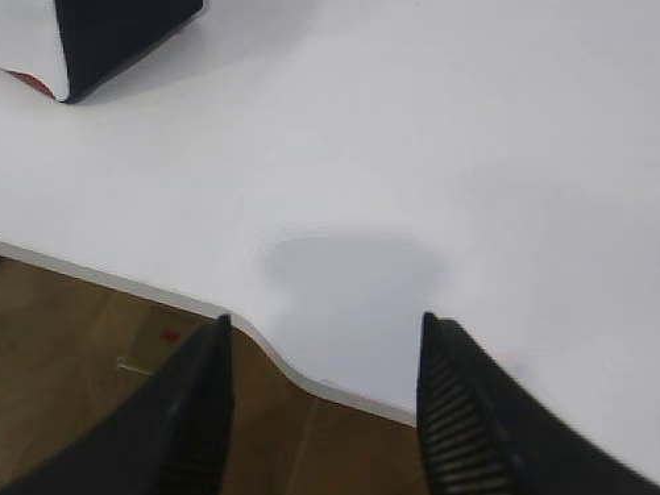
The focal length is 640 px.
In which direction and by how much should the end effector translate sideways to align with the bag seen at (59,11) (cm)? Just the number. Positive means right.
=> -14.3
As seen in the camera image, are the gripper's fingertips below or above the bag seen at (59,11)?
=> Below
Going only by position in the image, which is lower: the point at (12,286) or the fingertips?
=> The fingertips
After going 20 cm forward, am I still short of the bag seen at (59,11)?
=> Yep
